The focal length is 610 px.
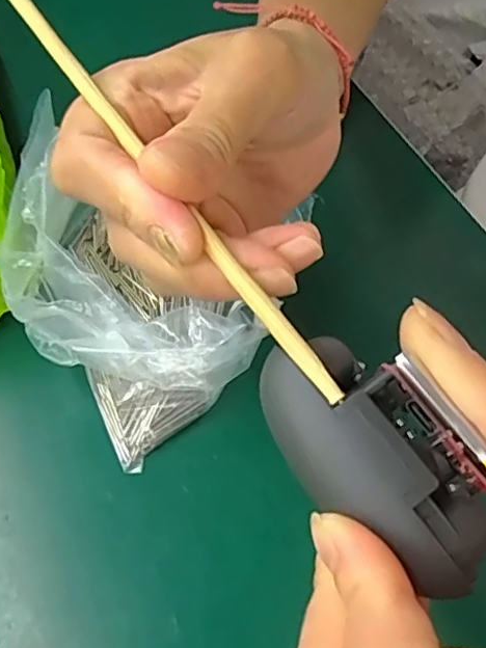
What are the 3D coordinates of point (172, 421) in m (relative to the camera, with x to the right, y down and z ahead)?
(-0.027, 0.036, 0.229)

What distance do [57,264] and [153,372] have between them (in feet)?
0.17

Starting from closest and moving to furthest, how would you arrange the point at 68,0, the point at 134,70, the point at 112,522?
the point at 134,70, the point at 112,522, the point at 68,0

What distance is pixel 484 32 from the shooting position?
1.03 metres

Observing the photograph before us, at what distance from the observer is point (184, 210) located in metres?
0.15

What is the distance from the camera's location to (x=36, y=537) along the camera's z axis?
21.4 cm

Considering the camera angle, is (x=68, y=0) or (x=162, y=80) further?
(x=68, y=0)

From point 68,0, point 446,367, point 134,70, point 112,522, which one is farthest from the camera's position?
point 68,0

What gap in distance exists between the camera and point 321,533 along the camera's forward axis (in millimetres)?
136

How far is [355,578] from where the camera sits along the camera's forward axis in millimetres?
122

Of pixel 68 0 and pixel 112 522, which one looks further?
pixel 68 0

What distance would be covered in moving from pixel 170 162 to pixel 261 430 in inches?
4.81

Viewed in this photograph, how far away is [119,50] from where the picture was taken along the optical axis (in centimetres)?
116.6

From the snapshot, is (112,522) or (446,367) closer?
(446,367)

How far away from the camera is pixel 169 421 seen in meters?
0.23

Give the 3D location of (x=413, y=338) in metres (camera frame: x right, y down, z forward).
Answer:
(0.042, 0.003, 0.152)

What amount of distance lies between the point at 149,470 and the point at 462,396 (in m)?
0.13

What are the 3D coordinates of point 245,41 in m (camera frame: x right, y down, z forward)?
(0.000, -0.080, 0.166)

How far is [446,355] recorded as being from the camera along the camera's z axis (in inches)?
5.74

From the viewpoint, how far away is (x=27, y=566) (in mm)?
210

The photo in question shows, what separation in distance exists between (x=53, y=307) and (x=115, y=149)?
76mm

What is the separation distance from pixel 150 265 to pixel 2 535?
11.7 cm

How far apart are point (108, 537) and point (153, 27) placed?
1210 millimetres
